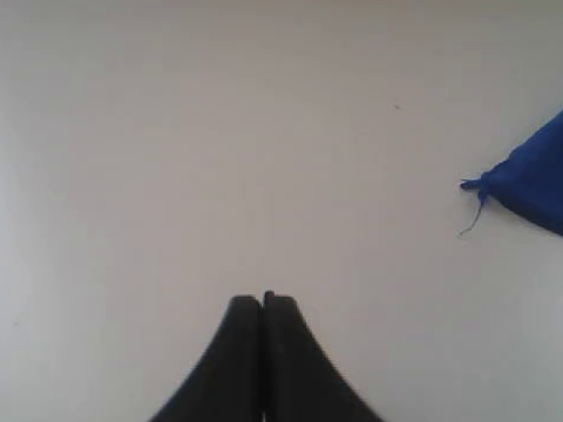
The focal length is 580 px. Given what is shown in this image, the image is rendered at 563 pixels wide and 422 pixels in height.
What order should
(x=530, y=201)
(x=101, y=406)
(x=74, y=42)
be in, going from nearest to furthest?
1. (x=101, y=406)
2. (x=530, y=201)
3. (x=74, y=42)

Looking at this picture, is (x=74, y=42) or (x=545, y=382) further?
(x=74, y=42)

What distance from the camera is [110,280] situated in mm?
281

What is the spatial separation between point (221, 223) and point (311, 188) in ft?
0.191

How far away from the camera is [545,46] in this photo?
46.4cm

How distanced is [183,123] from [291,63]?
0.112 meters

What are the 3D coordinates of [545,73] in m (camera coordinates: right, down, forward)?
(0.194, -0.102, 0.433)

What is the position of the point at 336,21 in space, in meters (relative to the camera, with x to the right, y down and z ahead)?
(0.047, -0.165, 0.500)

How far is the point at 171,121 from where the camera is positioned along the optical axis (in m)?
0.384

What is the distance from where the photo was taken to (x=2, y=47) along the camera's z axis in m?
0.461

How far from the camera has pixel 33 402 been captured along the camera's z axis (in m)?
0.233

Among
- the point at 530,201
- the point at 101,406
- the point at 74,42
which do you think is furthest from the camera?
the point at 74,42

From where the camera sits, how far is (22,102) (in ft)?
1.309

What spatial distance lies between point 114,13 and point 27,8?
8.3 cm

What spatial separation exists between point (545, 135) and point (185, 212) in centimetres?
22.8

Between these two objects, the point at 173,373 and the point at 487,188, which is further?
the point at 487,188

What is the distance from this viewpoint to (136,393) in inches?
9.32

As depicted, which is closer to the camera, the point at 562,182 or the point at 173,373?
the point at 173,373

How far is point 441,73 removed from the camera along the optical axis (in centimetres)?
43.4

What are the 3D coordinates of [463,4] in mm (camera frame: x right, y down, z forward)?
(164, -186, 523)

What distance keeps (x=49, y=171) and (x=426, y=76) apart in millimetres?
273

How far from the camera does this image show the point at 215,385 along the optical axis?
3.28 inches

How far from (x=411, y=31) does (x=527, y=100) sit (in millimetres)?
125
